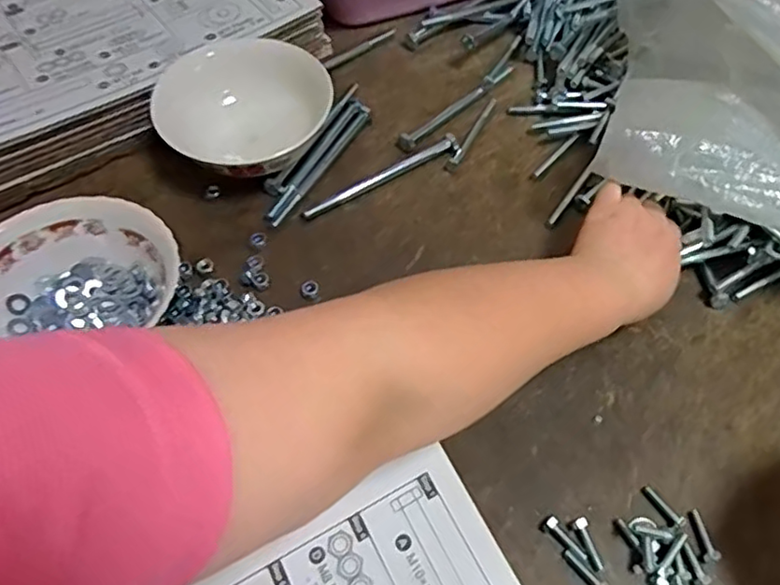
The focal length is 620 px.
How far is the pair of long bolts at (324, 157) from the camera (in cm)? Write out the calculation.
Endpoints: (366, 106), (268, 224)
Physical span ≈ 13.0 cm
Apparent span = sqrt((366 - 268)^2 + (224 - 106)^2) = 153 px
Depth = focal length * physical span / apparent span = 620 * 13.0 / 153 = 52.7 cm
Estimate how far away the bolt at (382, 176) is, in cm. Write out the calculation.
Endpoints: (305, 220), (456, 140)
Physical span ≈ 14.5 cm
Apparent span = sqrt((456 - 305)^2 + (220 - 140)^2) = 171 px
Depth = focal length * physical span / apparent span = 620 * 14.5 / 171 = 52.6 cm
